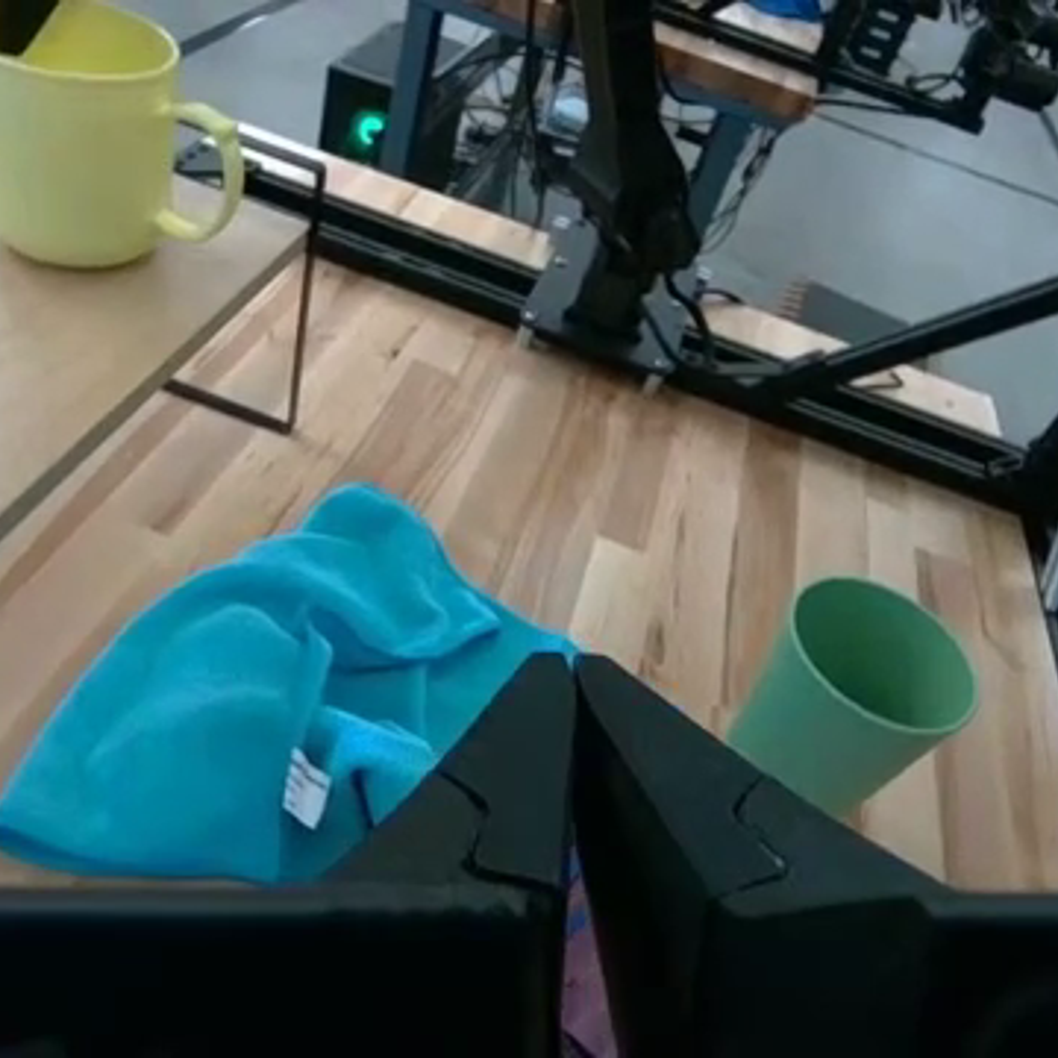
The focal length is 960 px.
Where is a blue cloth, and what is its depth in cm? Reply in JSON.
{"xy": [330, 650], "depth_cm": 41.5}
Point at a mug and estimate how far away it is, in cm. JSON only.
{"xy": [69, 107], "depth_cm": 36.7}
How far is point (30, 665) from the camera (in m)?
0.442
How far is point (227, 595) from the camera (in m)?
0.467
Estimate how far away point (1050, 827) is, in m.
0.528
